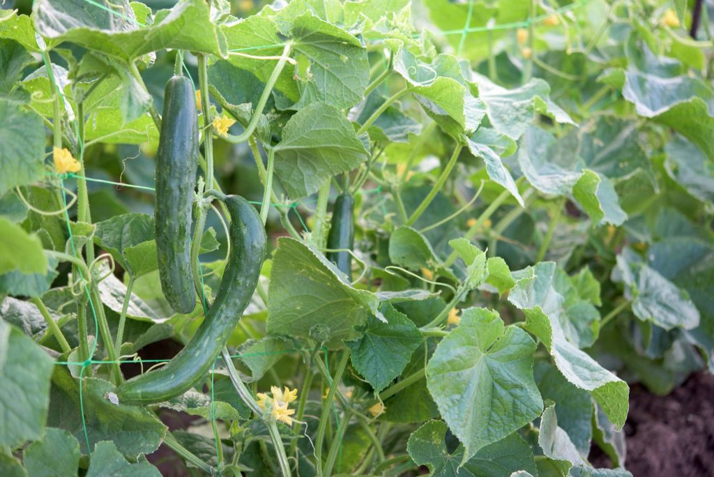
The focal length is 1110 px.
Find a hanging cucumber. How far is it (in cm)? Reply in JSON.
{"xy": [176, 192], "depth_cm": 97.2}
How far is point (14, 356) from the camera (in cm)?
86.8
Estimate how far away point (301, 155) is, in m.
1.149
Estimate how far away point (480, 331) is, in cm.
107.7
